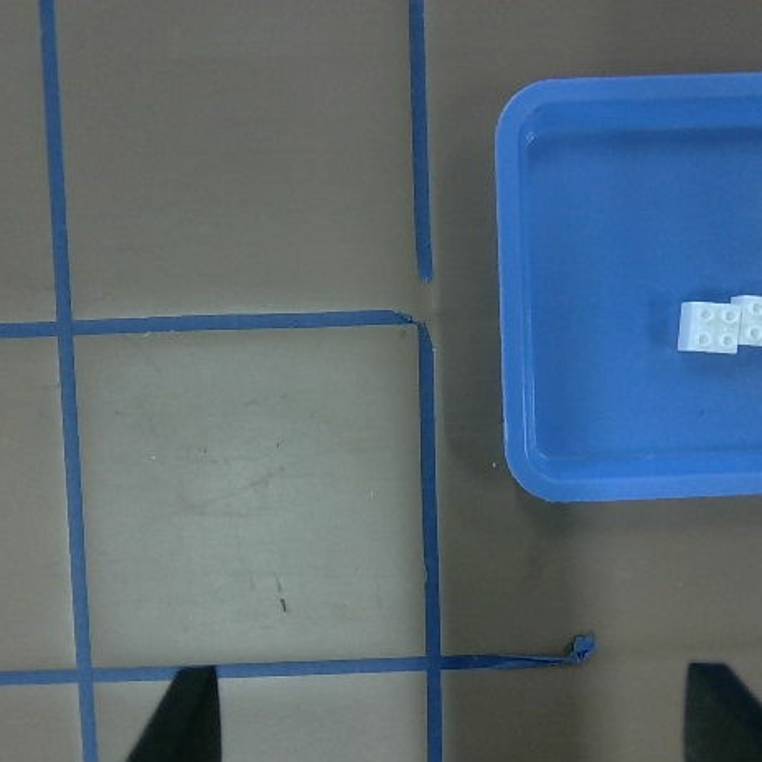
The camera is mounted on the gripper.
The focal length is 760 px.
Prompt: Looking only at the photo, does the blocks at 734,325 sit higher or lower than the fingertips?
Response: The blocks at 734,325 is higher in the photo.

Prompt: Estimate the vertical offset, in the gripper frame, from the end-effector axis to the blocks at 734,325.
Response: The up/down offset of the blocks at 734,325 from the tool axis, in the gripper's own frame, is 6.9 cm up.

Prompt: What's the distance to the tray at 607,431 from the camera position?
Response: The camera sees the tray at 607,431 at a depth of 52.1 cm.

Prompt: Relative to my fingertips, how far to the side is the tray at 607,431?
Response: Seen from the wrist camera, the tray at 607,431 is offset from the fingertips by 13.1 cm right.

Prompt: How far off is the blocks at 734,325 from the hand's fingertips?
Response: The gap from the gripper tips to the blocks at 734,325 is around 40.6 cm.

